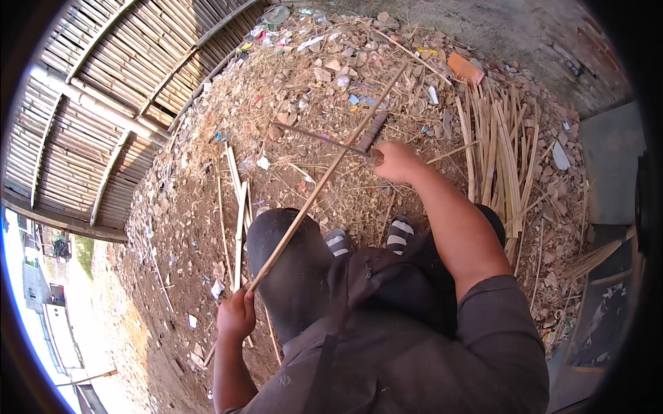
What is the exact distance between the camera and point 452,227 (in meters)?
0.298

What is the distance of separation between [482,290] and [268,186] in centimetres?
90.1

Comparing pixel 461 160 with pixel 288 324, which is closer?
pixel 288 324

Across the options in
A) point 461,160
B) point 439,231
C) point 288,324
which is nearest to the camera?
point 439,231

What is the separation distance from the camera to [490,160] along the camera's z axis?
625 mm

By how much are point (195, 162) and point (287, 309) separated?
1.097 m

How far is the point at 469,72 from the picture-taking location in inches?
27.64

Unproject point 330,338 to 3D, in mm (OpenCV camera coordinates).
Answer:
(3, 176, 239)

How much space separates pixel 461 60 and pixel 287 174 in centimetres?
104.1

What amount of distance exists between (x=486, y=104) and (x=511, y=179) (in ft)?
1.158

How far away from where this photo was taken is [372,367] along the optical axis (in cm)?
21.2

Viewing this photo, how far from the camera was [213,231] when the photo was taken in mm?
980

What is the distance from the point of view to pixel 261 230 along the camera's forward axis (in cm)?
44.5

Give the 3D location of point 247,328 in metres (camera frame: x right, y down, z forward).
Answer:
(-0.167, 0.257, 0.361)

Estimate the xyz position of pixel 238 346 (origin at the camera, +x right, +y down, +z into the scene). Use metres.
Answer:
(-0.184, 0.292, 0.334)

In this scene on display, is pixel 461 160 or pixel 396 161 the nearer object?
pixel 396 161

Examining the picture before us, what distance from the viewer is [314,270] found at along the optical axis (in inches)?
16.78

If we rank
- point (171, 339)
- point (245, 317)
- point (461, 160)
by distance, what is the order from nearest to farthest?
point (245, 317) → point (461, 160) → point (171, 339)

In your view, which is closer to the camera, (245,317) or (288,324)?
(245,317)

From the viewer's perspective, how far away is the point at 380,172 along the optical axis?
0.431 m

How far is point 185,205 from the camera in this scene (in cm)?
109.6

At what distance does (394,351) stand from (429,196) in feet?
0.861

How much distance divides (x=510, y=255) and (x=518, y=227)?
10.8 cm
